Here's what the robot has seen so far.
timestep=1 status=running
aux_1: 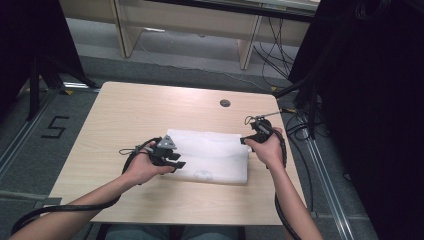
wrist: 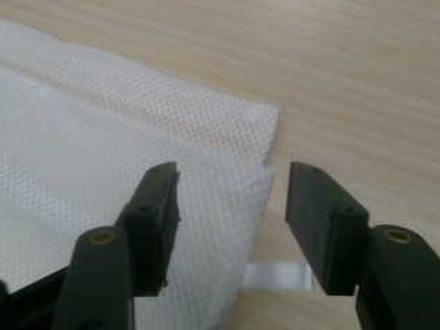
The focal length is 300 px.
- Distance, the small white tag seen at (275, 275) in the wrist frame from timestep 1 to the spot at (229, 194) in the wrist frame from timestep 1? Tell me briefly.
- Around 0.054 m, point to point.
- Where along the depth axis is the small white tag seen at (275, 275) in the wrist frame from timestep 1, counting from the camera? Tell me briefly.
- Around 0.174 m.
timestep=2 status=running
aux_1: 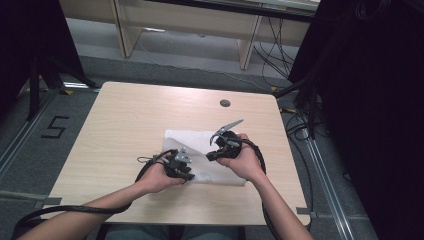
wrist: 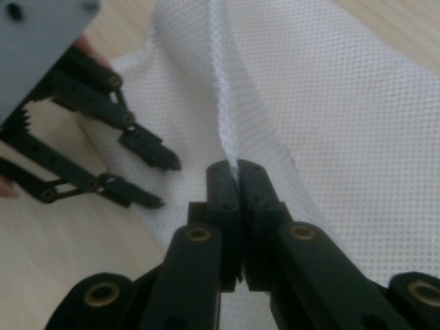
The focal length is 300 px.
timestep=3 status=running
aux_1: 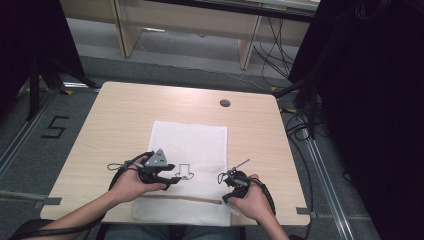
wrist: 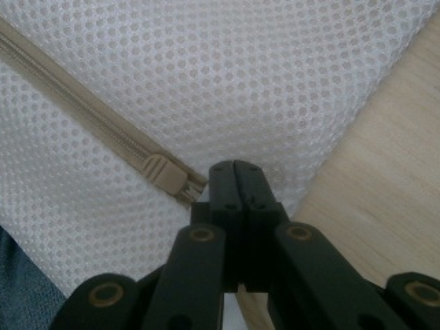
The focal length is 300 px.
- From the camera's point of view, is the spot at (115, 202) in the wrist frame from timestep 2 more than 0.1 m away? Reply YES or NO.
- YES
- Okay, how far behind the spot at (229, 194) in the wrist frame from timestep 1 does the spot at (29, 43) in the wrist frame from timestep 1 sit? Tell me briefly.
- Just about 0.044 m.
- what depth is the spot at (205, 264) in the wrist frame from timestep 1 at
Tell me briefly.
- Close to 0.166 m.
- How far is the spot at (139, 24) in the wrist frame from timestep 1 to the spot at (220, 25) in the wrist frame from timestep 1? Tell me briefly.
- Roughly 0.061 m.
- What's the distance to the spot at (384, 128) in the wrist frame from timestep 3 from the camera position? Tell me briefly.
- 0.111 m.
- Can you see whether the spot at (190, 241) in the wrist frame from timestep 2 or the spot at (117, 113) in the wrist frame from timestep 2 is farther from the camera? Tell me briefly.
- The more distant is the spot at (117, 113) in the wrist frame from timestep 2.
